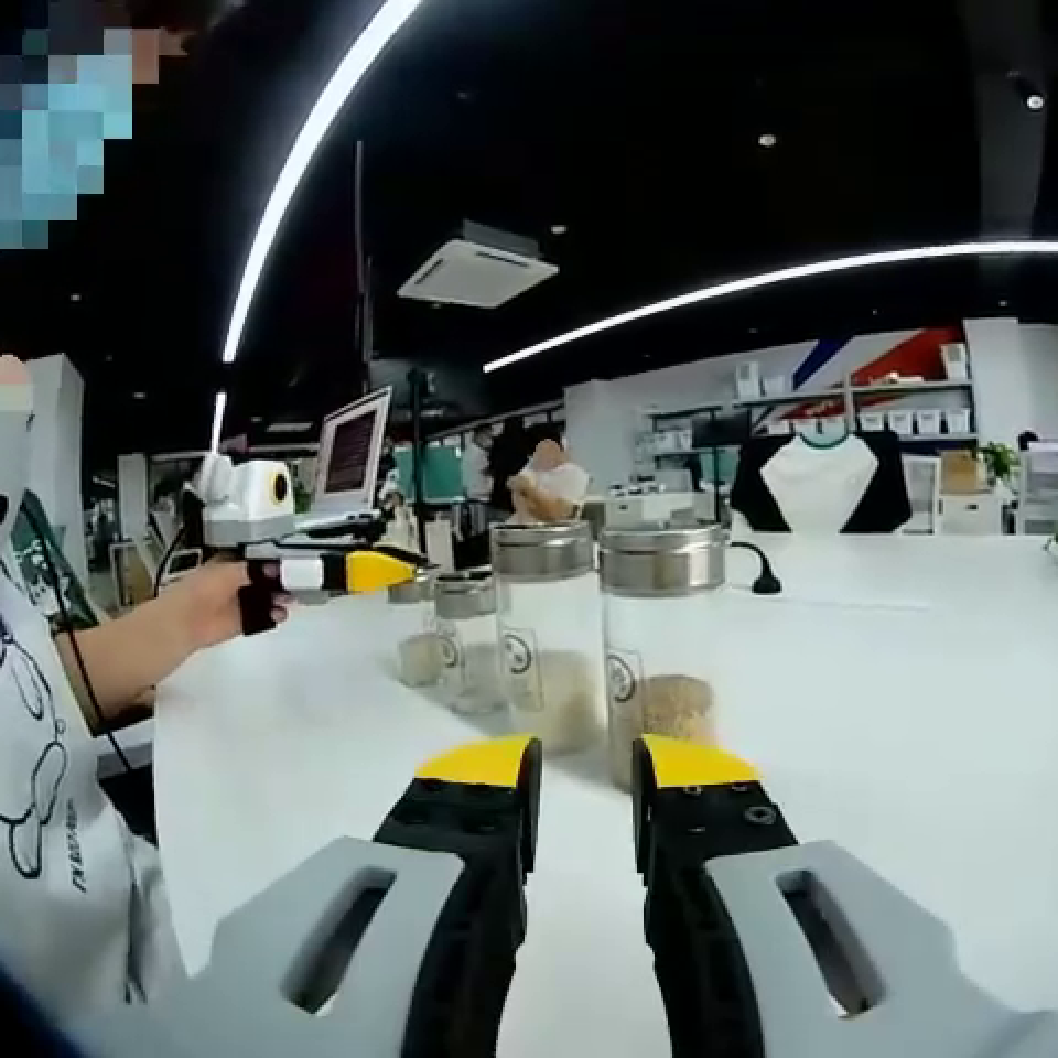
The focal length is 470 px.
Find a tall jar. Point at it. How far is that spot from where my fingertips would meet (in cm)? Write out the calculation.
Where the fingertips would meet: pixel (625, 718), depth ≈ 12.8 cm
Tall jar: pixel (662, 574), depth ≈ 17.9 cm
Forward = object depth - fingertip depth = 17.9 - 12.8 = 5.1 cm
Right of the fingertips ≈ 1.8 cm
Down from the fingertips ≈ -3.8 cm
Total distance = sqrt(forward^2 + right^2 + down^2) = sqrt(5.1^2 + 1.8^2 + (-3.8)^2) = 6.6 cm
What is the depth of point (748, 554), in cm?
82.9
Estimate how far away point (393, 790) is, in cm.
19.5
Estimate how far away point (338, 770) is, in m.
0.206
